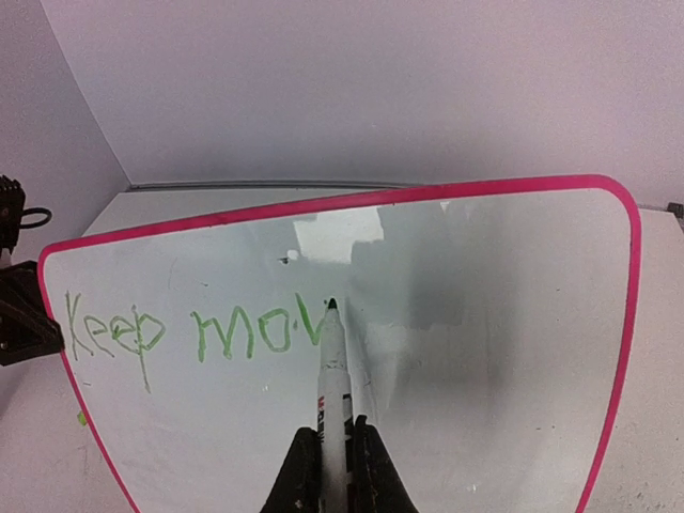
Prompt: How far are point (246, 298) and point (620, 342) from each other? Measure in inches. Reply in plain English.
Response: The distance separating point (246, 298) and point (620, 342) is roughly 7.5 in.

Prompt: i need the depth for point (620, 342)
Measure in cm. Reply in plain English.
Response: Point (620, 342) appears at a camera distance of 14.6 cm.

